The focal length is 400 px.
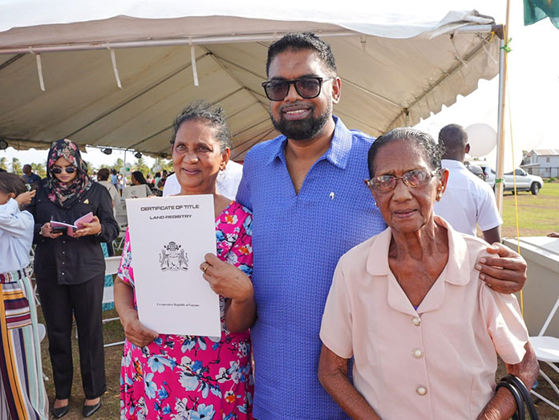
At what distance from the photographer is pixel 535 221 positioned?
13673 mm

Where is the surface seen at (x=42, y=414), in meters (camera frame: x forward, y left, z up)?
(3.26, 1.89, -1.64)

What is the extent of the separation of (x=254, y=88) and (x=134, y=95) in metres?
2.59

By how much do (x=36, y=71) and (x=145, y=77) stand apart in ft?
5.62

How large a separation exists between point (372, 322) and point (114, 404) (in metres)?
3.39

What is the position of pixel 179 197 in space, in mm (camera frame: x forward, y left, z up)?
(1527, 380, 46)

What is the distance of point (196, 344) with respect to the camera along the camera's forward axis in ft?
5.58

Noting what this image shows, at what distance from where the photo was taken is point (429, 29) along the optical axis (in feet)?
10.1

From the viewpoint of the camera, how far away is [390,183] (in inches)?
51.0

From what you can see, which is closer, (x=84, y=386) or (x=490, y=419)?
(x=490, y=419)

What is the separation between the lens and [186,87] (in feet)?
26.3

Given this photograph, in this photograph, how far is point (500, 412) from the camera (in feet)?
4.05

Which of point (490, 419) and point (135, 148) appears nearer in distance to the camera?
point (490, 419)

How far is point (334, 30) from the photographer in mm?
3394

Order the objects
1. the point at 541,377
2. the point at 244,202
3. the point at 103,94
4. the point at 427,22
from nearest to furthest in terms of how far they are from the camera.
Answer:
the point at 244,202
the point at 427,22
the point at 541,377
the point at 103,94

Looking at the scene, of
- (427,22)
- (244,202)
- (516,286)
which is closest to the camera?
(516,286)

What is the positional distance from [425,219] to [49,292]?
3.30 metres

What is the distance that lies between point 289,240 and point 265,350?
18.3 inches

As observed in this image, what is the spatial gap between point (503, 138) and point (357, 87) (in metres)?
3.60

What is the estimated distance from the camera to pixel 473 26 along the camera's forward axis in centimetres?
312

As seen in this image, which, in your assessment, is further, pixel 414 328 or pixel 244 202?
pixel 244 202

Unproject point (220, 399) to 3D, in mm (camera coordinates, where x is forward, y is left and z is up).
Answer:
(1685, 245, -797)

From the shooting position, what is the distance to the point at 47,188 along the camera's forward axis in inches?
136
